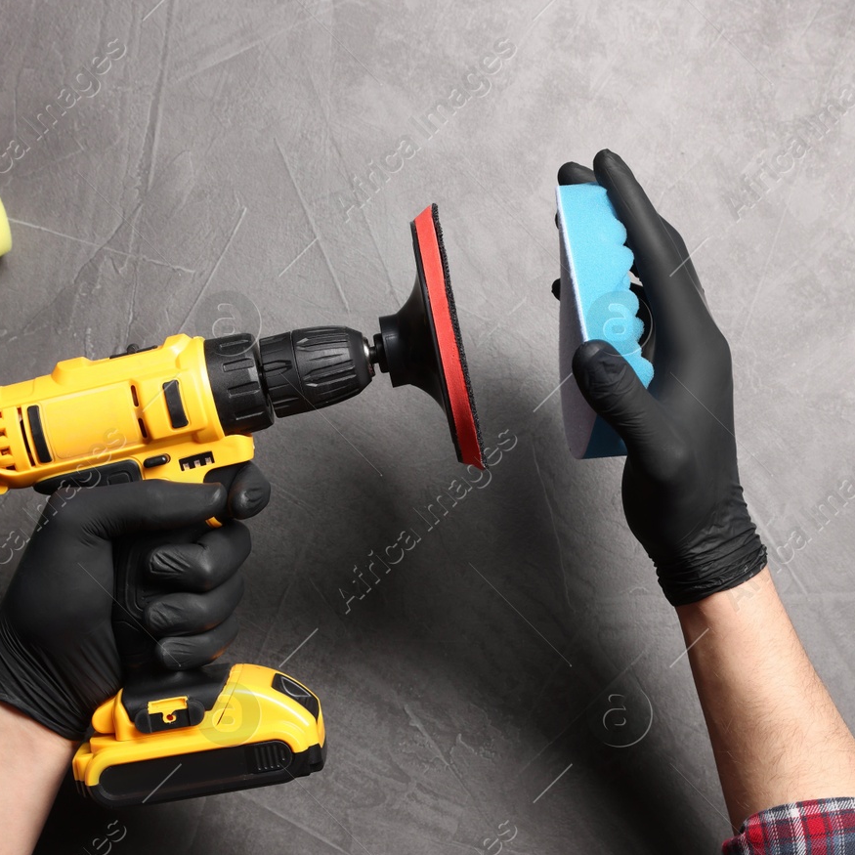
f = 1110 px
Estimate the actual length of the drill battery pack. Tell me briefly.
It comes to about 112 millimeters.
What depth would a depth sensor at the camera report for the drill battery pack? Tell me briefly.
The drill battery pack sits about 486 millimeters away.
